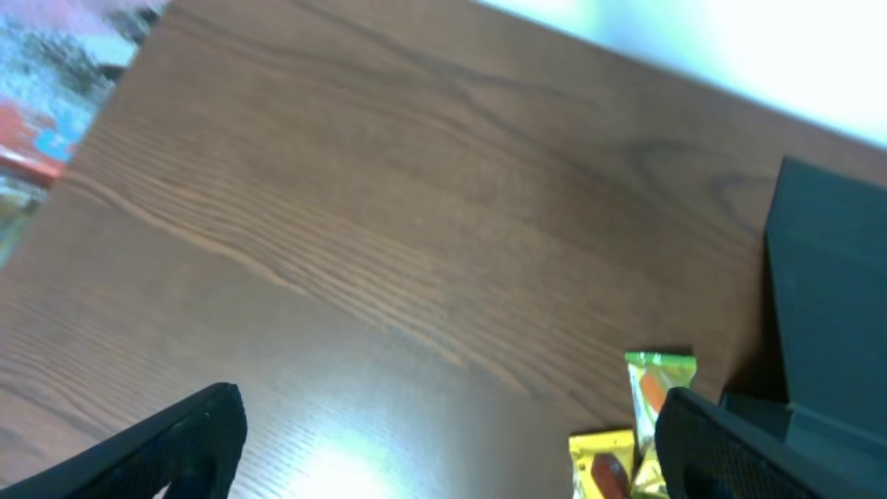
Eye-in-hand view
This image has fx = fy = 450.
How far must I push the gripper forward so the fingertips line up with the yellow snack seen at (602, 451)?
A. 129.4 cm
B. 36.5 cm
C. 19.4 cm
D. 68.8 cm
C
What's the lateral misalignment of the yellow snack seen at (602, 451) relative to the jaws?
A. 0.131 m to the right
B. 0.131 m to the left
A
